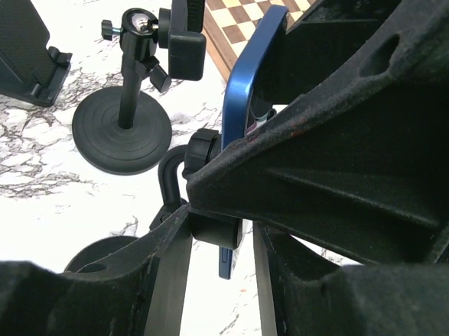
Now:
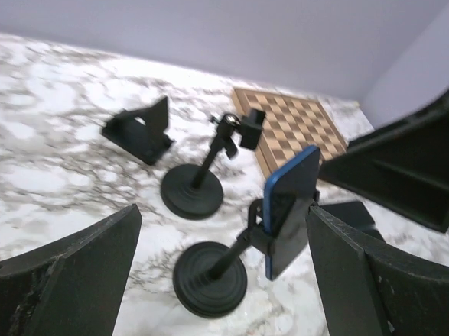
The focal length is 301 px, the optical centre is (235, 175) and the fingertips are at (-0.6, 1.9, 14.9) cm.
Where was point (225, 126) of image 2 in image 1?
[133, 39]
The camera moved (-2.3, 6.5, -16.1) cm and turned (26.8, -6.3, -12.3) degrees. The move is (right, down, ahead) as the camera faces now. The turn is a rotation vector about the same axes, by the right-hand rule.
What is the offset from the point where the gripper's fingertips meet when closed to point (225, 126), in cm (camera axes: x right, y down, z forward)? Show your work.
In image 1: (133, 39)
Lens distortion: small
Corrected for the turn = (133, 39) rotated by (-26.8, 6.3, 12.3) degrees = (190, 176)
Shift in y = 176 − 126 = 50 px
Pixels from centre = 176 − 175 = 1 px
Depth = (focal length × move down − pixels from centre × move ahead) ÷ shift = (301 × 6.5 − 1 × (-16.1)) ÷ 50 = (1956.5 − (-16.1)) ÷ 50 = 1972.6 ÷ 50 = 39.5 cm
Right of the camera = (x − centre x) × depth ÷ focal length = (225 − 235) × 39.5 ÷ 301 = -1.3 cm
Down from the camera = (y − centre y) × depth ÷ focal length = (126 − 175) × 39.5 ÷ 301 = -6.4 cm
From the fingertips = (right, down, depth) − fingertips = (-1.3, -6.4, 39.5) − (-0.6, 1.9, 14.9) = (-0.7, -8.3, 24.6) cm
Would closing now pinch that exact spot? no
